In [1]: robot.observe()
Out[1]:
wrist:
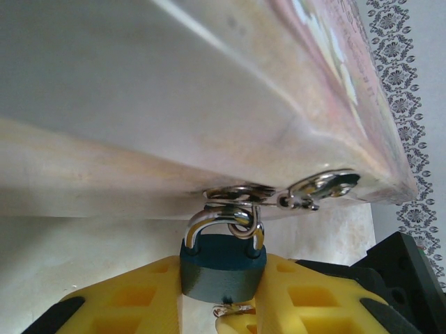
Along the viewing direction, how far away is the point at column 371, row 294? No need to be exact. Maybe 7 centimetres.
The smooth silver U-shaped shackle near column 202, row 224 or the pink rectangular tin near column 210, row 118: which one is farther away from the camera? The smooth silver U-shaped shackle.
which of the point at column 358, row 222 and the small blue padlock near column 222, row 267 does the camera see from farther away I'd go with the point at column 358, row 222.
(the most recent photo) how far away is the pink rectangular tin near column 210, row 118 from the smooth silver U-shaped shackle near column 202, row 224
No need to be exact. Estimated: 4 centimetres.
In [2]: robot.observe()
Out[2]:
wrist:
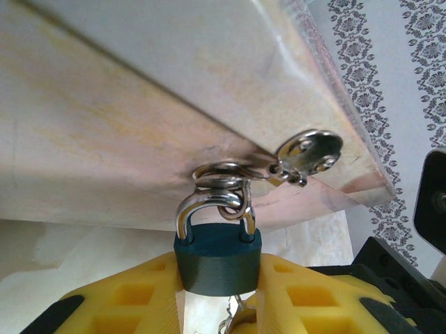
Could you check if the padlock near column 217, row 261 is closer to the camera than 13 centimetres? yes
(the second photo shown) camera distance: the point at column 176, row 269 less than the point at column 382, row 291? yes
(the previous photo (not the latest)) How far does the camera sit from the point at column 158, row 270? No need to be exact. Somewhere near 8 centimetres.
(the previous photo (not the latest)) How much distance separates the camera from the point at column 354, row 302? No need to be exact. The camera is 6 centimetres from the point at column 354, row 302.
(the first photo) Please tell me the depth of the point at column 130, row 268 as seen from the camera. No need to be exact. Around 13 centimetres.
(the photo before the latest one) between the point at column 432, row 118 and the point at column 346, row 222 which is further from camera The point at column 432, row 118 is further away.
